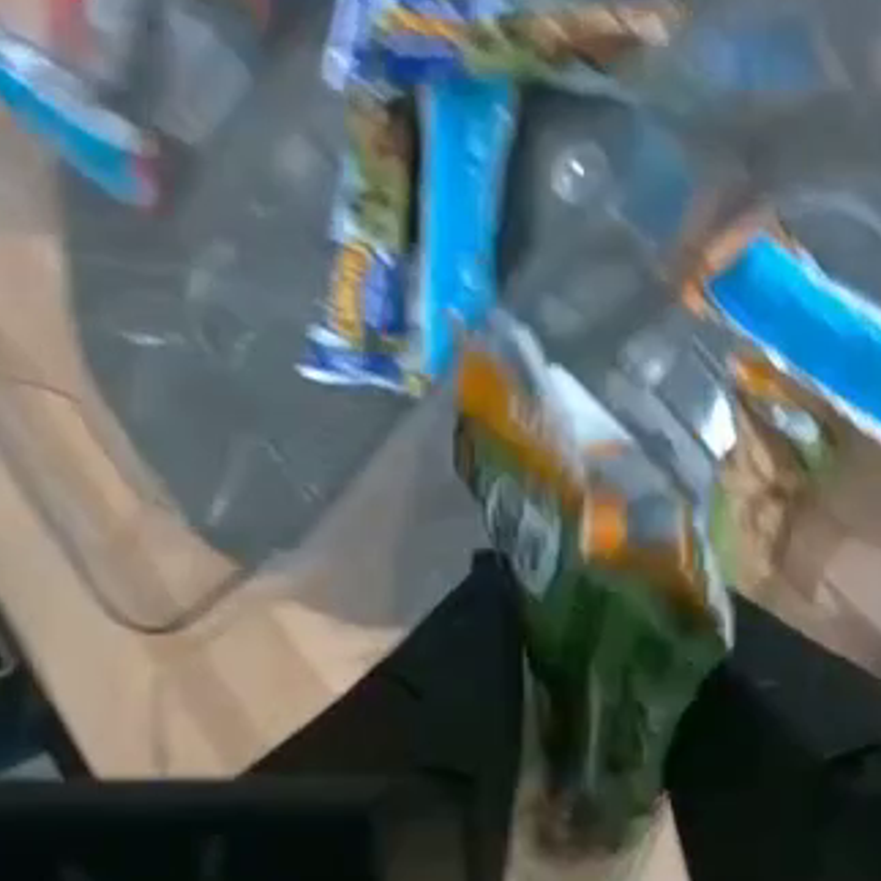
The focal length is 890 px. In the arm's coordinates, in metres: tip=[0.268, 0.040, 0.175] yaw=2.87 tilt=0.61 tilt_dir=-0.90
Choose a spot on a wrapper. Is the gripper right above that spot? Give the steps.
Wrapper: pixel (598, 696)
Spot straight below the gripper: (840, 498)
Gap right in the picture ≈ 0.010 m, after correcting for the viewing angle (in raw pixels, the point is left of the landing spot)
Gap up in the picture ≈ -0.006 m
Picture right, in the arm's axes = (cos(yaw), sin(yaw)) = (cos(2.87), sin(2.87)) = (-0.963, 0.268)
Picture up, in the arm's axes = (-sin(yaw), cos(yaw)) = (-0.268, -0.963)
Move = gap right · picture right + gap up · picture up = 0.010 · (-0.963, 0.268) + (-0.006) · (-0.268, -0.963) = (-0.008, 0.008) m
Target = tip + move = (0.268, 0.040) + (-0.008, 0.008) = (0.260, 0.048) m
Length of the move = √((-0.008)² + 0.008²) = 0.011 m
Lined up (within 0.02 m)? 0.011 < 0.02, so yes
